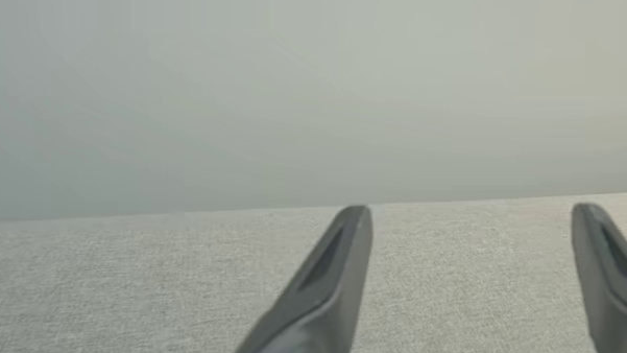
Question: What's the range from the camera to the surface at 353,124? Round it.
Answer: 24 inches

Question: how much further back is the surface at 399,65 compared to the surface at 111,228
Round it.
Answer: 7 inches

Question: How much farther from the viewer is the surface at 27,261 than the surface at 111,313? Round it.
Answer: 2 inches

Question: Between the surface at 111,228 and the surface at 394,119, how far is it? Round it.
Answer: 13 inches

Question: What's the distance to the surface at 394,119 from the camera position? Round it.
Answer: 24 inches

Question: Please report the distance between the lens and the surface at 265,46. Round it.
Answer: 22 inches

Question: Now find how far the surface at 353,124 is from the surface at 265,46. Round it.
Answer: 5 inches

